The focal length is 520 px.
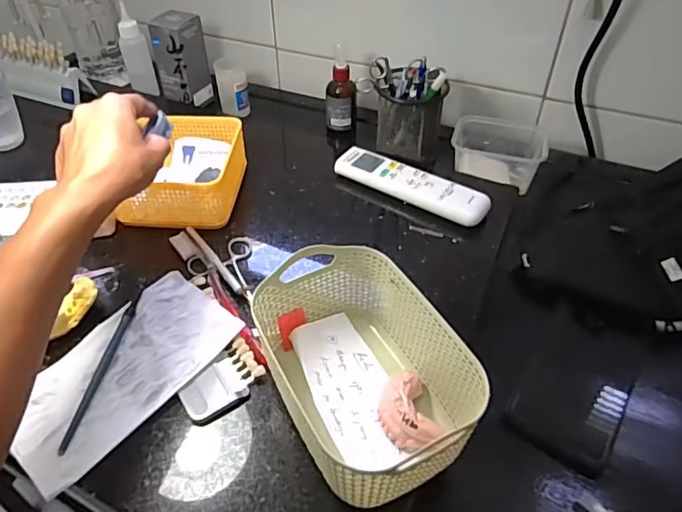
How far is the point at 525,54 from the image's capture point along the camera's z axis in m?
0.667

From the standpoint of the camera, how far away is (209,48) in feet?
2.684

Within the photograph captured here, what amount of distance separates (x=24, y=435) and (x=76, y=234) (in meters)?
0.182

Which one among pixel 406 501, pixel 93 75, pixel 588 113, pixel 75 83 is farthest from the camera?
pixel 93 75

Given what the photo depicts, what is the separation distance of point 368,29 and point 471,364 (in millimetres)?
554

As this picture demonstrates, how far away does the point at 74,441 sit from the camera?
399 mm

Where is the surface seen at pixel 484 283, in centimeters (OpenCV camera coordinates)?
(13.6, 2.4, 51.4)

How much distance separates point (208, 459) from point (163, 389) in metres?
0.346

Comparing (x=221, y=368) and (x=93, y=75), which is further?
(x=93, y=75)

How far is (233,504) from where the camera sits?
37.4cm

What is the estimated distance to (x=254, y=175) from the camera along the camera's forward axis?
632 mm

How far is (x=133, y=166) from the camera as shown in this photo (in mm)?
375

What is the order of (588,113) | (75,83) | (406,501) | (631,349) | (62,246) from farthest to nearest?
1. (75,83)
2. (588,113)
3. (631,349)
4. (406,501)
5. (62,246)

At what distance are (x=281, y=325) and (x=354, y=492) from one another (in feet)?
0.448

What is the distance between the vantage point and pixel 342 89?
0.689 meters

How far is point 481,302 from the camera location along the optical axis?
19.87 inches

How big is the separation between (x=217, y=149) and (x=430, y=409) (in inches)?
15.27

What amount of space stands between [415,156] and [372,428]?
37.9 cm

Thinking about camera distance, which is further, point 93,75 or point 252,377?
point 93,75

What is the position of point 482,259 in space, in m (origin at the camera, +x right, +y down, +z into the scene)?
(0.139, 0.002, 0.533)

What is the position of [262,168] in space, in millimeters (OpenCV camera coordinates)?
(-99, -110, 643)

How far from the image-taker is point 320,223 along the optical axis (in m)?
0.571

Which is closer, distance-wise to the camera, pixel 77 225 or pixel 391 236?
pixel 77 225
